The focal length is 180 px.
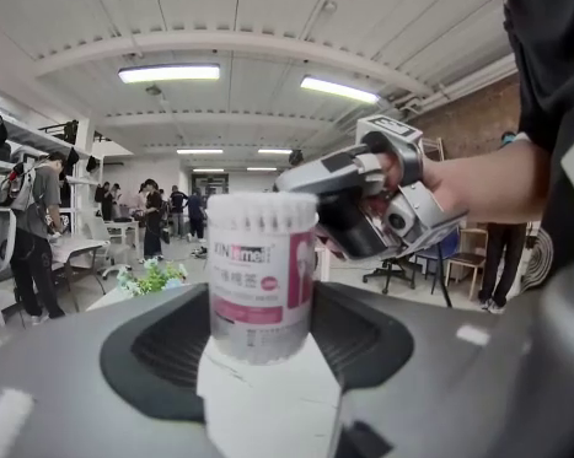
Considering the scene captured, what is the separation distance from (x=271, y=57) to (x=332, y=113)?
209.5cm

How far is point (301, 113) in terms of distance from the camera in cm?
335.0

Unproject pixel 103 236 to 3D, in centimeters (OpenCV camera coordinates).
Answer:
(-276.5, 24.8, 202.4)

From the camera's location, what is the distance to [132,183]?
4313 mm

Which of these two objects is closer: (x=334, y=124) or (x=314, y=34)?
(x=314, y=34)

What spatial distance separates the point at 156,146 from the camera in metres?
4.09

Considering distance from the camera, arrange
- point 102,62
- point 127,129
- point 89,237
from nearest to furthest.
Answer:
point 102,62 → point 89,237 → point 127,129

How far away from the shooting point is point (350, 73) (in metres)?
2.03

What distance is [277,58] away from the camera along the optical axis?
1.71 m

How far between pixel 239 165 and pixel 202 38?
392.7 centimetres

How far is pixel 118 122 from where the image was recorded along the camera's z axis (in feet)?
7.54

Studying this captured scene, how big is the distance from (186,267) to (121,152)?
170.02 inches

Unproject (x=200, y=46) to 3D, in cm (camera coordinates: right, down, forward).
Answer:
(-78.6, -179.4, 112.9)

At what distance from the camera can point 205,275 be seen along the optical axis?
2626 mm

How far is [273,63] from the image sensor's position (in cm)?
179.8

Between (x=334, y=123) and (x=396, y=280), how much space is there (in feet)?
11.02

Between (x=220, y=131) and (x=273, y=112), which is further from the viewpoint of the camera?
(x=220, y=131)
